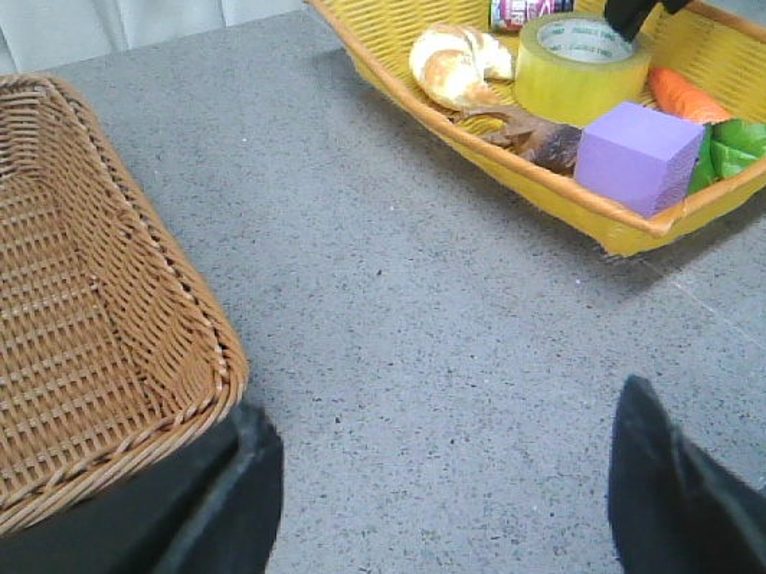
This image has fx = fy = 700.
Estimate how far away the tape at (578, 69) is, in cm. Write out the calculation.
Actual size ~ 10.3 cm
Edges: (518, 61), (645, 77)
Size in pixels = sqrt((645 - 518)**2 + (77 - 61)**2) = 128 px
Distance = focal length * actual size / size in pixels = 700 * 10.3 / 128 = 56.3 cm
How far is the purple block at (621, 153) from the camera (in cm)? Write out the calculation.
Actual size ~ 7.7 cm
Edges: (580, 141), (690, 175)
Size in pixels = sqrt((690 - 580)**2 + (175 - 141)**2) = 115 px
Distance = focal length * actual size / size in pixels = 700 * 7.7 / 115 = 46.9 cm
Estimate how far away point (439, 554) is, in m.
0.325
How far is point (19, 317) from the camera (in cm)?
39.9
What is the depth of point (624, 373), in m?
0.408
